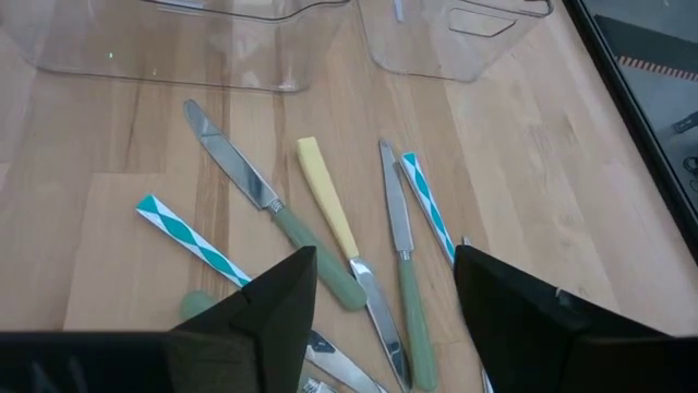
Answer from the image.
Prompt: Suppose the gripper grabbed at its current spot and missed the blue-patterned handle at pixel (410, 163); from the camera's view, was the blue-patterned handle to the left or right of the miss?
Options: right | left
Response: right

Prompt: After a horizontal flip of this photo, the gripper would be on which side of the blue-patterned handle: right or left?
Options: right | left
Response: right

